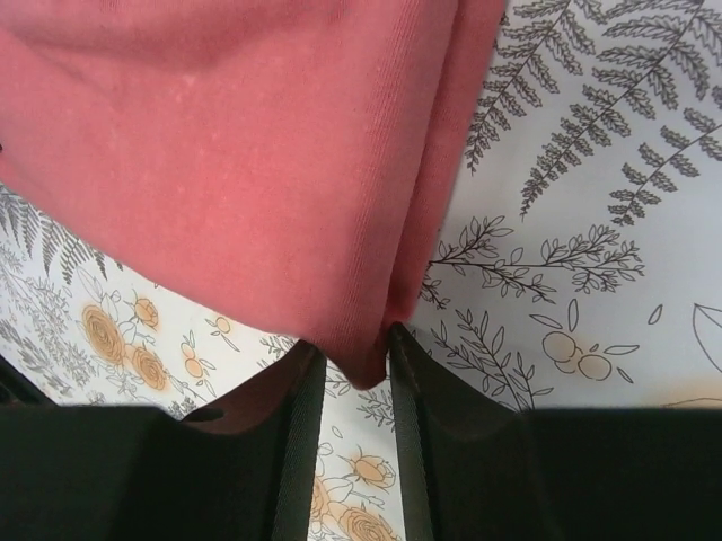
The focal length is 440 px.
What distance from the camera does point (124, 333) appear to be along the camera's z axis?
0.25 m

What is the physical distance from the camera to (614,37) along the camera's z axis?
0.311 ft

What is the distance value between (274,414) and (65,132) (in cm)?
17.1

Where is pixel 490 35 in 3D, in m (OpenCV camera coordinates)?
(0.031, -0.058, 0.106)

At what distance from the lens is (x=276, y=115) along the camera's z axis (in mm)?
125

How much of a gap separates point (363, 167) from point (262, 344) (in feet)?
0.35

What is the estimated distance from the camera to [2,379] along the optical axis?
375 mm

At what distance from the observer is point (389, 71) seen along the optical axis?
0.332 feet

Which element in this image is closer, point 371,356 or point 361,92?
point 361,92

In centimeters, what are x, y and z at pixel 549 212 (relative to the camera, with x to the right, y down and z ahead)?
(4.9, -1.6, 11.4)

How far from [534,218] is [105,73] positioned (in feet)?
0.51

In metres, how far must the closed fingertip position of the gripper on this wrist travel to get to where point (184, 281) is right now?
0.07

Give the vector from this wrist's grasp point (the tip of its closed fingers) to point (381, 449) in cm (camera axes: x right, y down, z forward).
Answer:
(1.0, 5.0, 2.6)

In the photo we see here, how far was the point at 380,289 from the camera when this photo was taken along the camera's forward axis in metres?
0.12

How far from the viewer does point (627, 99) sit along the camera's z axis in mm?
97

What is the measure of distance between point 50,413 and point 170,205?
0.441ft

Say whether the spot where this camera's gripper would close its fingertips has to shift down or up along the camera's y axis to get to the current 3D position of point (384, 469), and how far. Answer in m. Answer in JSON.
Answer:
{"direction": "down", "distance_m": 0.060}

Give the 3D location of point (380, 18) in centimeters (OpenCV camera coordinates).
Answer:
(0.4, -5.9, 10.1)

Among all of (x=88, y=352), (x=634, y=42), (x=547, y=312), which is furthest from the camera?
(x=88, y=352)

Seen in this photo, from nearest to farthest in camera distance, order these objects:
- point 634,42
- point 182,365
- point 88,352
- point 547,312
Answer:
point 634,42
point 547,312
point 182,365
point 88,352

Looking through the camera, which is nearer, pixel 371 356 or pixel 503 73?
pixel 503 73

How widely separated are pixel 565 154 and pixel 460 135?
0.03m

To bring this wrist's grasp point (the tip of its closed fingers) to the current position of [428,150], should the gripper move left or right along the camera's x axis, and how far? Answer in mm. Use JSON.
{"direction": "right", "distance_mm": 19}

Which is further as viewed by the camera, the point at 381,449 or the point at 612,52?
the point at 381,449

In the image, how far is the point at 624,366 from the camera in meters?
0.12

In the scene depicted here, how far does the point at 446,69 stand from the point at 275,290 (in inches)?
3.02

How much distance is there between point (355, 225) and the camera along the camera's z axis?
0.378 ft
